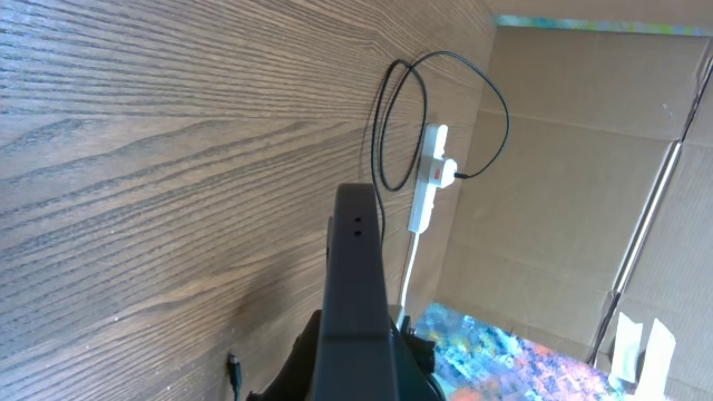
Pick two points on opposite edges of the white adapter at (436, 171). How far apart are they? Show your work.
Physical size ≈ 20.8 cm
Edges: (426, 229), (445, 125)
Size in the image = sqrt((445 - 426)^2 + (229 - 125)^2) = 106 px
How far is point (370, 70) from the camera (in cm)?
42.0
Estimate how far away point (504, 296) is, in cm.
103.1
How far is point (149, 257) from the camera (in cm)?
23.6
